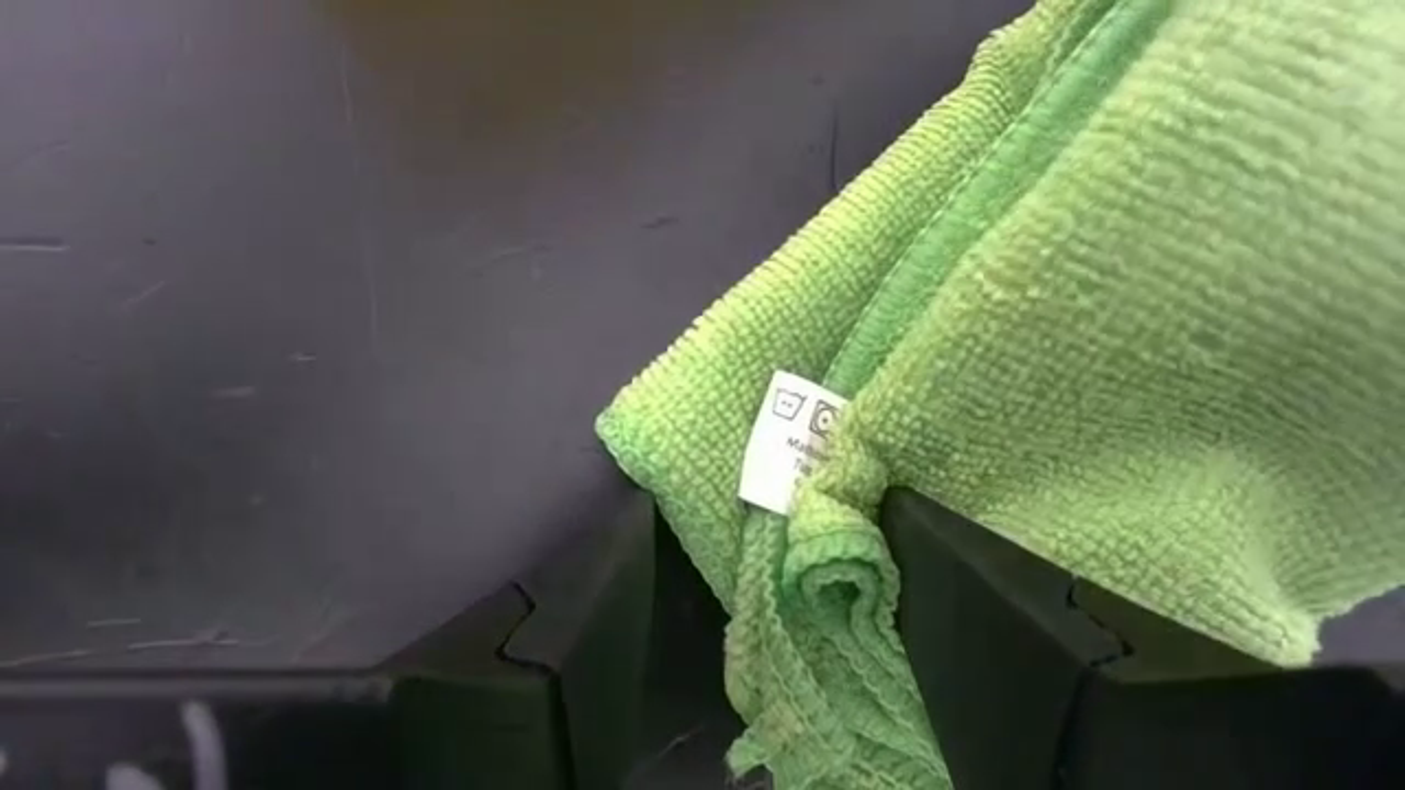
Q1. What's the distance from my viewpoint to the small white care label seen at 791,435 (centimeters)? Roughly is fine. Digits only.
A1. 11

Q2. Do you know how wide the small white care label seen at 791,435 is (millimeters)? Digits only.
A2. 11

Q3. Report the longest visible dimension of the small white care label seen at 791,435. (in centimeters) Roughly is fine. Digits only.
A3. 2

